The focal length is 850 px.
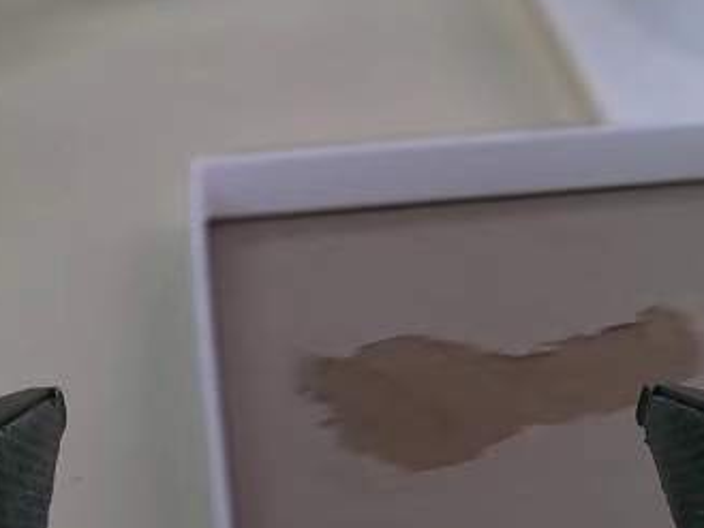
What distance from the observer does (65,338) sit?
17.5 cm

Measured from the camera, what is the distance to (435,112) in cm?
22.1

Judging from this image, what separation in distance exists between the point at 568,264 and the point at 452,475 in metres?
0.059

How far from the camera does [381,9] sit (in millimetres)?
241

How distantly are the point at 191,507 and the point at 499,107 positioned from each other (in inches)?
5.04

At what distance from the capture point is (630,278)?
0.645ft

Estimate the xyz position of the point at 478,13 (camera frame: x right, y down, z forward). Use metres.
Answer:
(0.034, -0.068, 0.243)

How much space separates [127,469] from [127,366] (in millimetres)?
23

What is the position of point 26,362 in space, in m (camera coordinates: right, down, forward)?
(-0.069, 0.021, 0.172)

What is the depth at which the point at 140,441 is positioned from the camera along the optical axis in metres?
0.164

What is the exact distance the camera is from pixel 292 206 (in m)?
0.197

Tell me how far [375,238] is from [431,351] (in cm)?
3.1

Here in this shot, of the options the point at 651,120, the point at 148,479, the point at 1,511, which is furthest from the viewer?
the point at 651,120

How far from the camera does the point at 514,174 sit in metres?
0.205

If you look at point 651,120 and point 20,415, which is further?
point 651,120

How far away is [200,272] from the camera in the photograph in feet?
0.586

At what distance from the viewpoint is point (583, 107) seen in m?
0.224

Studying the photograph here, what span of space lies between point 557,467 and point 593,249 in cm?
5.6

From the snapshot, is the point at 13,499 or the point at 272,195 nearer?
the point at 13,499

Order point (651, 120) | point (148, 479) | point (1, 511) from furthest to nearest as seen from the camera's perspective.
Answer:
point (651, 120)
point (148, 479)
point (1, 511)

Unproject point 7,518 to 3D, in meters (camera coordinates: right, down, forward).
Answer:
(-0.034, 0.025, 0.078)

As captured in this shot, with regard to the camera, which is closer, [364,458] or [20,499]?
[20,499]
